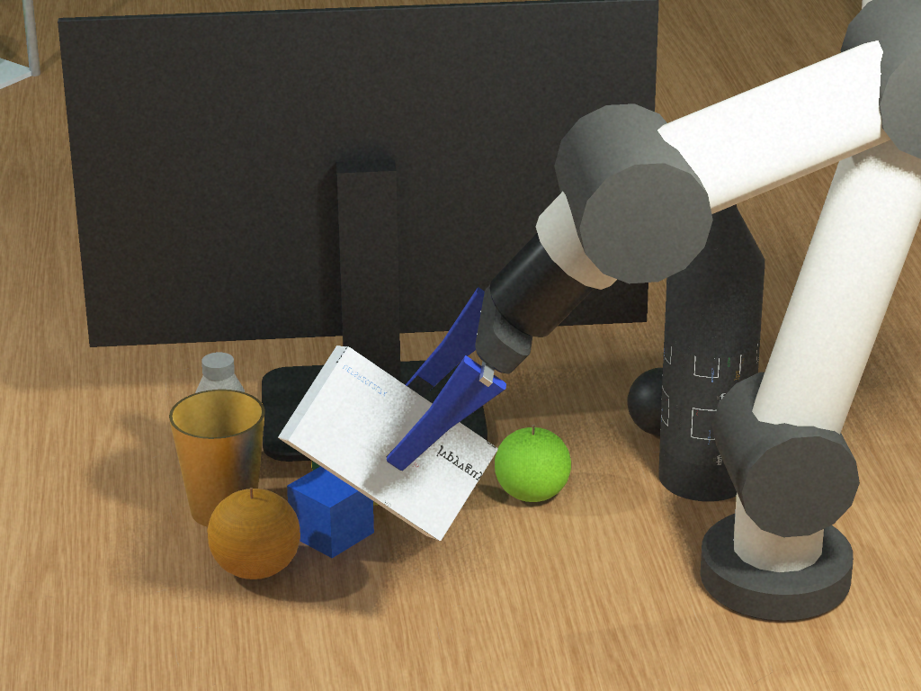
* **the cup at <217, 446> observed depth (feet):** 6.9
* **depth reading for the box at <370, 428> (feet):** 6.3
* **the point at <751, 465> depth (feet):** 6.4
